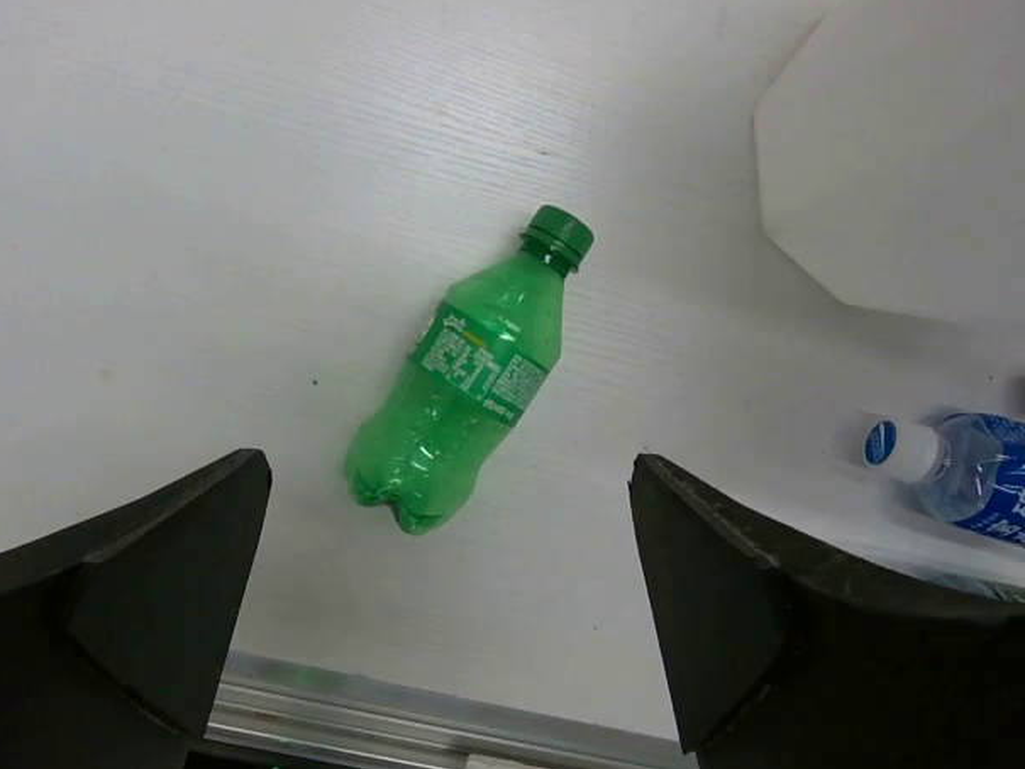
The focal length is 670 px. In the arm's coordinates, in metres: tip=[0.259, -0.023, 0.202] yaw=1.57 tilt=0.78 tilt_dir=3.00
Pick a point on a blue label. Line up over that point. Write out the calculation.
Blue label: at (880, 444)
Where the gripper would land: (415, 392)
Error right in the picture ~ 0.256 m
Error up in the picture ~ -0.036 m
Picture right, in the arm's axes = (cos(yaw), sin(yaw)) = (cos(1.57), sin(1.57)) = (0.001, 1.000)
Picture up, in the arm's axes = (-sin(yaw), cos(yaw)) = (-1.000, 0.001)
Move = error right * picture right + error up * picture up = 0.256 * (0.001, 1.000) + (-0.036) * (-1.000, 0.001) = (0.036, 0.256) m
Goal = tip + move = (0.259, -0.023) + (0.036, 0.256) = (0.295, 0.233) m
Length of the move = sqrt(0.036**2 + 0.256**2) = 0.259 m
Lined up before moving (within 0.02 m)? 0.259 >= 0.02, so no
